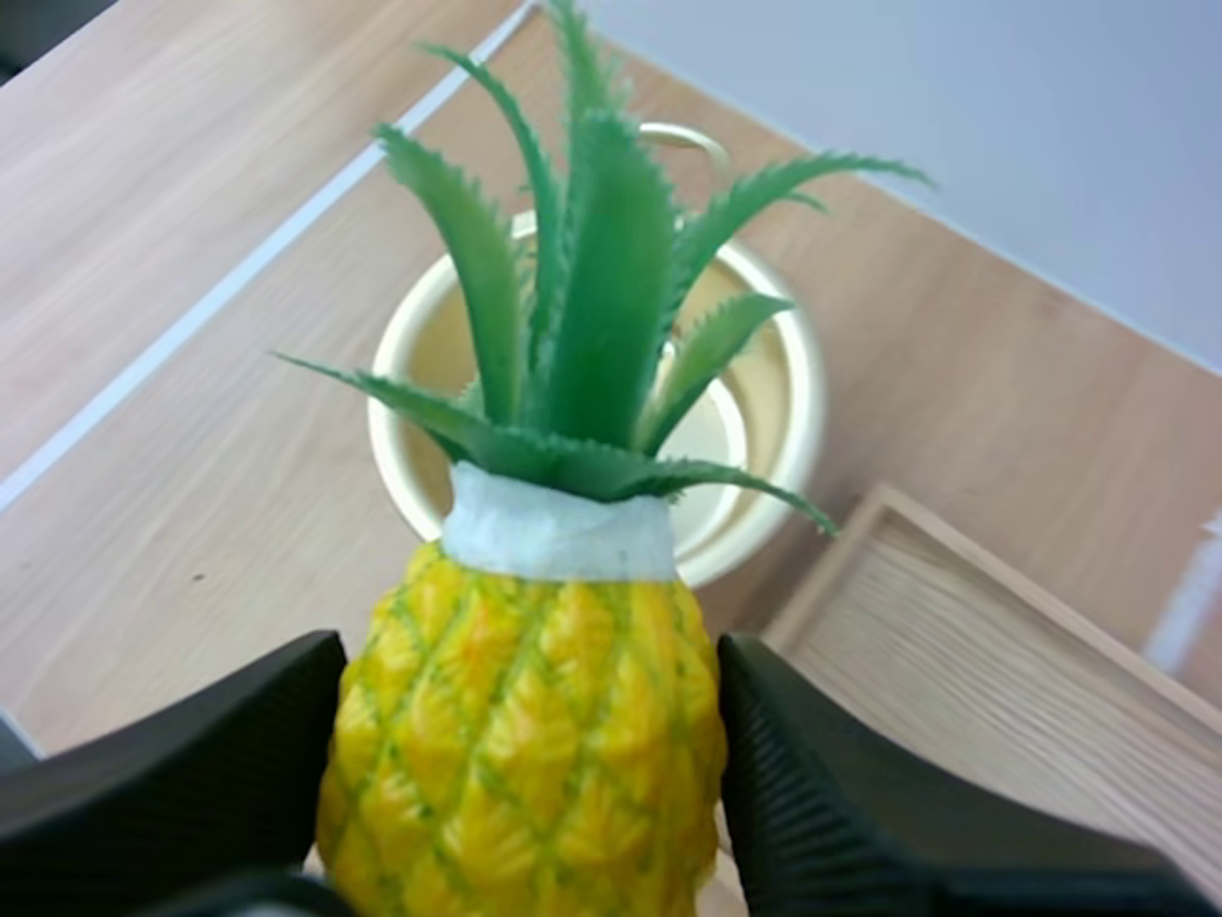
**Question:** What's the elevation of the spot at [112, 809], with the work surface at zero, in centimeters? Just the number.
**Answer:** 24.1

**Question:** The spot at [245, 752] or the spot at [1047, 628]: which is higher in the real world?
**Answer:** spot at [245, 752]

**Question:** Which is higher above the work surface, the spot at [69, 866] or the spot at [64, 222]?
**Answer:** spot at [69, 866]

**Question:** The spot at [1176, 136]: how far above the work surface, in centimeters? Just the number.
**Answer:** 9.4

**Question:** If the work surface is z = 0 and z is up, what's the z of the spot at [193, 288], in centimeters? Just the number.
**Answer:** 0.0

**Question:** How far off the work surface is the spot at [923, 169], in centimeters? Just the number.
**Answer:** 2.4

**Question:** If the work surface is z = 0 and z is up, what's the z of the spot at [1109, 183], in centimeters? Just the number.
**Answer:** 6.4

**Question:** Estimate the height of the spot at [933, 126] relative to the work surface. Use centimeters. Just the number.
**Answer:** 4.9

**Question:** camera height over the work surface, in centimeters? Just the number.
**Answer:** 31.4

